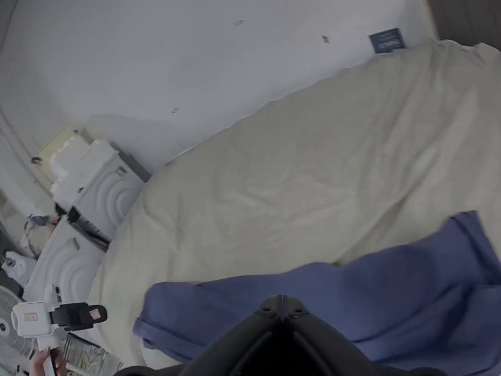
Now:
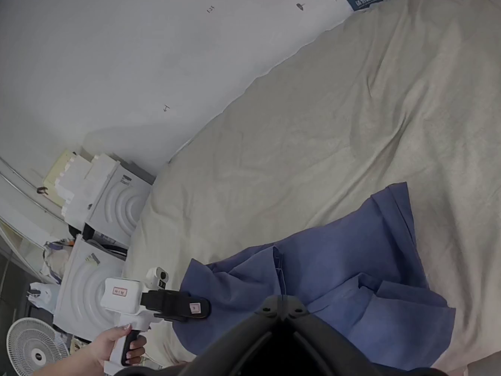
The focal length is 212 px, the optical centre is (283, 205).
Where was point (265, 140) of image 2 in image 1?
[272, 171]
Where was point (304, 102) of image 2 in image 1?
[317, 141]
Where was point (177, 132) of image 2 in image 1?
[181, 136]
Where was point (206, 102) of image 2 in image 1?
[216, 112]
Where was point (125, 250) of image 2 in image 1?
[107, 242]
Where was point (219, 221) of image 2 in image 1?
[213, 242]
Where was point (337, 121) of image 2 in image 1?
[347, 169]
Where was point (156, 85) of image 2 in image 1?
[171, 85]
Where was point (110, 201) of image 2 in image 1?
[101, 189]
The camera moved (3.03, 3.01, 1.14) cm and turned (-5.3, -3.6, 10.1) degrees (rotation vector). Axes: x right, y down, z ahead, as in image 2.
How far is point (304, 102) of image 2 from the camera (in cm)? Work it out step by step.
Same point in image 1: (317, 141)
Lens distortion: too large to triangulate
Depth by eye ~ 48.3 cm
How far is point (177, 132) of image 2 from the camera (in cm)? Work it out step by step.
Same point in image 1: (181, 136)
Lens distortion: too large to triangulate
Depth by eye ~ 128.4 cm
